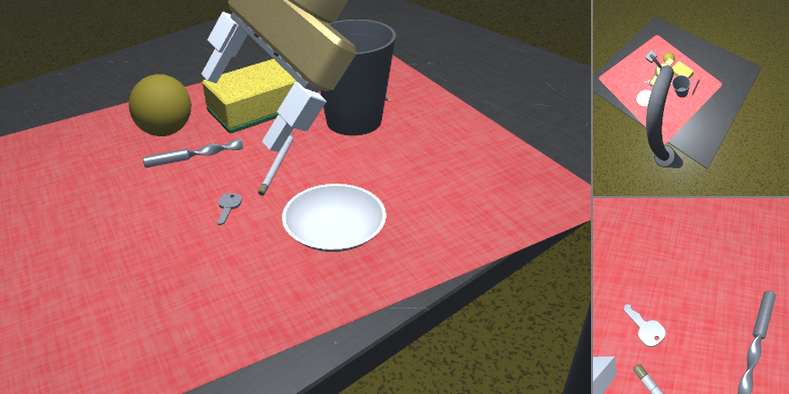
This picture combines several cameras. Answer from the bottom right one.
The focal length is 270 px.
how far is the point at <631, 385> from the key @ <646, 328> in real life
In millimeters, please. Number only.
47
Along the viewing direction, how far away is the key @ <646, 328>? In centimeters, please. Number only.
23.7
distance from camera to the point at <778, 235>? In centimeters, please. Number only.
29.6
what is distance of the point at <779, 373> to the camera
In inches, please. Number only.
9.2
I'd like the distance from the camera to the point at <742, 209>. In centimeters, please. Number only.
30.5
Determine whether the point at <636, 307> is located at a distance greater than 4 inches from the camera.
Yes
